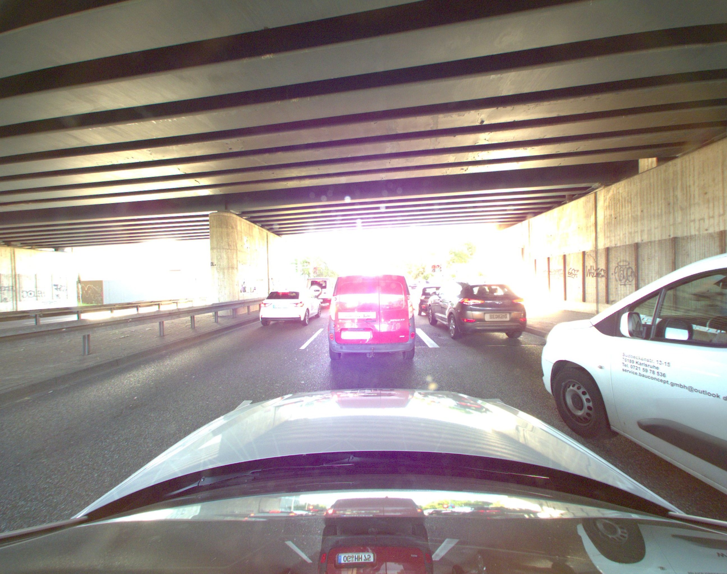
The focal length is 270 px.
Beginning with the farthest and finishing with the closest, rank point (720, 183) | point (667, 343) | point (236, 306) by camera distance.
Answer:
point (236, 306) → point (720, 183) → point (667, 343)

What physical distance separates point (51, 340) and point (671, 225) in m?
14.5

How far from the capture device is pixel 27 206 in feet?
38.1

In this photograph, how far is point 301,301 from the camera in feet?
33.1

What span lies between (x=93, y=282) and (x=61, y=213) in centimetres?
1669

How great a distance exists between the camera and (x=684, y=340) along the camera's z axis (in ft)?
6.19

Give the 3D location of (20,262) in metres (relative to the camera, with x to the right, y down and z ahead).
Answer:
(-25.81, -1.71, 20.17)

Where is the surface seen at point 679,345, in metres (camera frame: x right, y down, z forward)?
(2.14, 0.41, 1.87)

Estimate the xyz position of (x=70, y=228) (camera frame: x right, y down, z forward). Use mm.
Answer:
(-17457, -3311, 15919)

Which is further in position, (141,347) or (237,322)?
(237,322)

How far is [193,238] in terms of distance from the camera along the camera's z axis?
831 inches

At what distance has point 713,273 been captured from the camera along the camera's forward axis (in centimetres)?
179

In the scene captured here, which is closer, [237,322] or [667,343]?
[667,343]

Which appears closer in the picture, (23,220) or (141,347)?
(141,347)

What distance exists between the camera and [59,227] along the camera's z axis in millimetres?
15953

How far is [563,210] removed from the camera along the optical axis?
39.2 ft

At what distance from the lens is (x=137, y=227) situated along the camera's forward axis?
53.6ft

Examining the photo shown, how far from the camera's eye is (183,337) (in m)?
7.52

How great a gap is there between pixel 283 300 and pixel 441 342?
586cm

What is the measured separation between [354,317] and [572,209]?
450 inches

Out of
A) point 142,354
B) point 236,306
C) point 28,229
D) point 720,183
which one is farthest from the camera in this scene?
point 28,229

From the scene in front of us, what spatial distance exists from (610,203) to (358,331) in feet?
34.3

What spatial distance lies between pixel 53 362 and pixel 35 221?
668 inches
